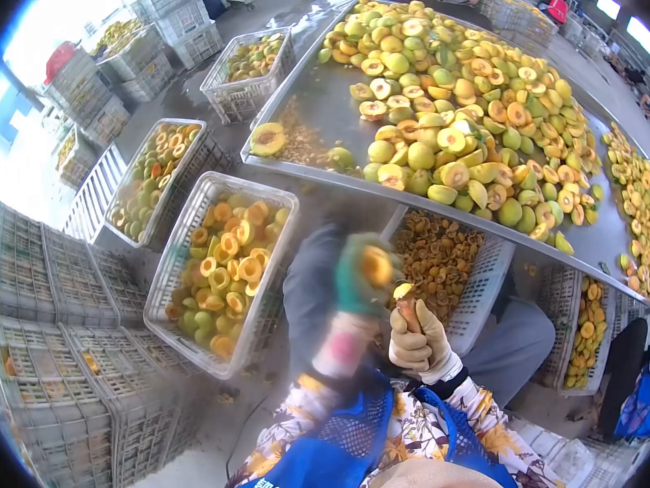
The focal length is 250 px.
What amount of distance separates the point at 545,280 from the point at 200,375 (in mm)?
1431

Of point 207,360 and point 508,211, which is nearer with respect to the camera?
point 508,211

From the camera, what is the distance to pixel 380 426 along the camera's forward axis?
264 millimetres

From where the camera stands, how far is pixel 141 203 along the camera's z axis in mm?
758

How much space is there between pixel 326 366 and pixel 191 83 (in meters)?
2.00

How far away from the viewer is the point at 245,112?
41.59 inches

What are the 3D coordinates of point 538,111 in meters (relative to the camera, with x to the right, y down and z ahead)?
(0.665, -0.420, 0.478)

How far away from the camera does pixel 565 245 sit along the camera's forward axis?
395 millimetres

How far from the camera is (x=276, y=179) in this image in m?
1.06

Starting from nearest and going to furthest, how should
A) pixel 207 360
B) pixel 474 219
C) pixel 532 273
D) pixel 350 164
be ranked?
pixel 474 219 → pixel 350 164 → pixel 207 360 → pixel 532 273

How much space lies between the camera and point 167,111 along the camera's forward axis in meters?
1.33

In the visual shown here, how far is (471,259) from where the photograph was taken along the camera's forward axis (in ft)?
2.66

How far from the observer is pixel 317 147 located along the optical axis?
0.53 meters

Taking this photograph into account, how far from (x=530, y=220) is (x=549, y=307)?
585 millimetres

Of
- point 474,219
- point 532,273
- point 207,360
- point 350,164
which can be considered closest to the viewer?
point 474,219

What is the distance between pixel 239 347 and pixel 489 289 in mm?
694

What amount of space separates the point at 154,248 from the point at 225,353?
49.2 centimetres

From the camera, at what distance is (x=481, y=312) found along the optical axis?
1.819 ft

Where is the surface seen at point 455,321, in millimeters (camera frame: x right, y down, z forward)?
(404, 241, 670)

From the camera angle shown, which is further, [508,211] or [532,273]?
[532,273]

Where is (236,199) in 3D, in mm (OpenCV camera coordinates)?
(-283, -143, 759)

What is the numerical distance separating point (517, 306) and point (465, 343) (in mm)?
178
